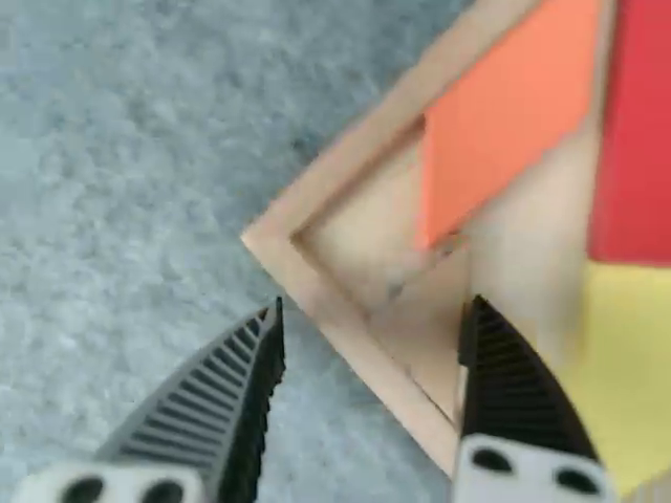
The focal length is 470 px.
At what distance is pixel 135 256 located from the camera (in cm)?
14.2

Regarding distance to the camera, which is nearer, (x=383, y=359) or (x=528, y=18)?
(x=528, y=18)

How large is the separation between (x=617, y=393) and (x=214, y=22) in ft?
0.463

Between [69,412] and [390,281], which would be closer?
[390,281]

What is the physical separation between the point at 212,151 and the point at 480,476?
0.103 m

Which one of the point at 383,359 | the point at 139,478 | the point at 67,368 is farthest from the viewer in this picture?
the point at 67,368

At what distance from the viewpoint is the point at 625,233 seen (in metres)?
0.108

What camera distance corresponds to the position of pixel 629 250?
0.109m

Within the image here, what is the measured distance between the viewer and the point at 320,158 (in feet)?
0.389

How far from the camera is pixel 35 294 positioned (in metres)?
0.150

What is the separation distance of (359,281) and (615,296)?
63 mm

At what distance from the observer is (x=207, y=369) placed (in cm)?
10.0

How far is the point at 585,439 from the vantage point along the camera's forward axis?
8.0 cm

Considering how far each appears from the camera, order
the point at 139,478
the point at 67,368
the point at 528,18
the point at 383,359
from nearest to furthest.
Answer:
the point at 139,478 < the point at 528,18 < the point at 383,359 < the point at 67,368

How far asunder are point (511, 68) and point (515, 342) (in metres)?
0.061

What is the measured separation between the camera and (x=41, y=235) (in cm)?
14.7

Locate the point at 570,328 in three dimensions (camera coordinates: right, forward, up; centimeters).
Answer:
(5.9, 12.1, -1.9)

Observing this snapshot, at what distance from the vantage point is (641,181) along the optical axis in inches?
4.16

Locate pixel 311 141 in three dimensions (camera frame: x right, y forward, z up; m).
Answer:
(-0.007, 0.127, 0.030)

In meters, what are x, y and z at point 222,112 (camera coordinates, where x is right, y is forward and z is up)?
(-0.031, 0.129, 0.039)

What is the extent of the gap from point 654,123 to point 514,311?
5.3 cm

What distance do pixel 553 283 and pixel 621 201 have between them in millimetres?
25

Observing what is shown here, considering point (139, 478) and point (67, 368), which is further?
point (67, 368)
